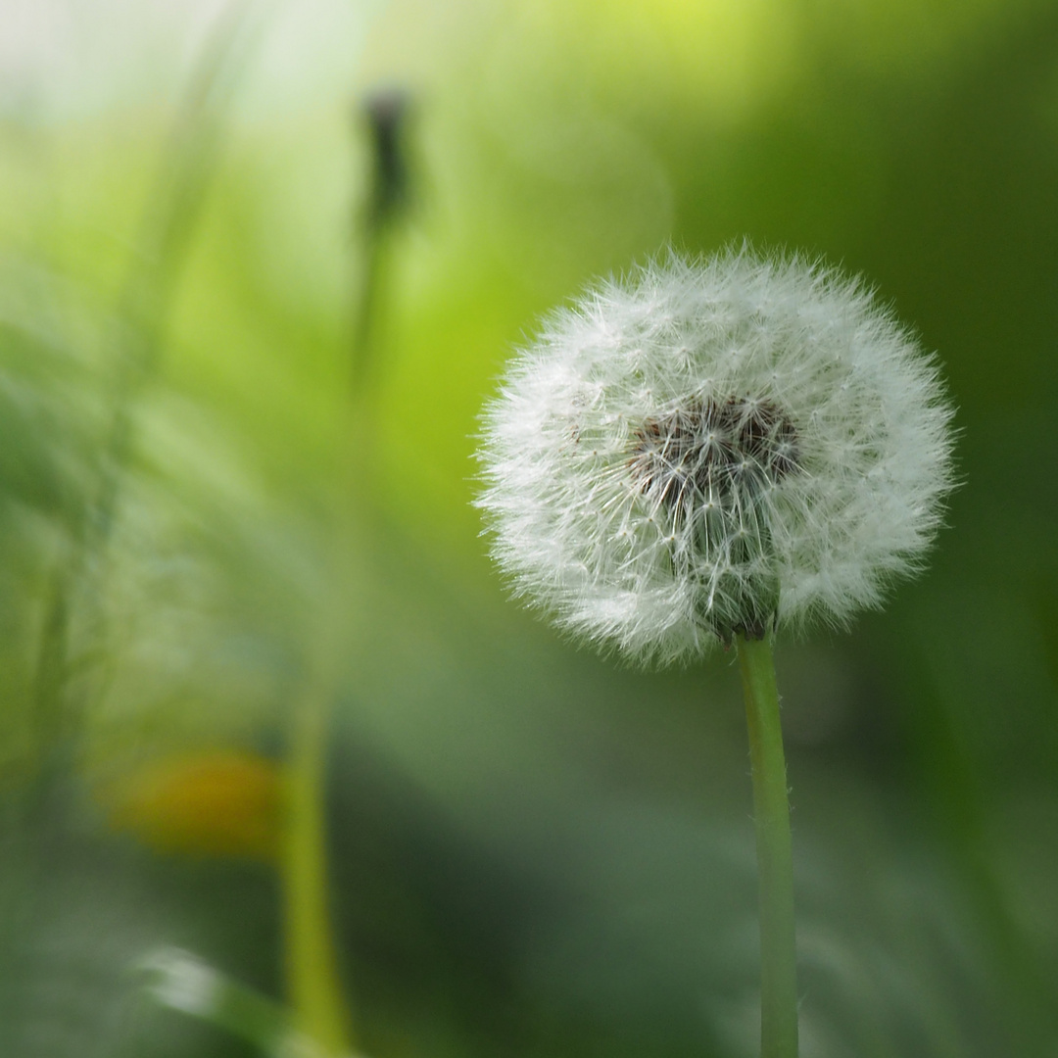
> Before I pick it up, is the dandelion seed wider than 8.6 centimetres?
no
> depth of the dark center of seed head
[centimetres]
12.6 centimetres
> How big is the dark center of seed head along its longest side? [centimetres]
1.6 centimetres
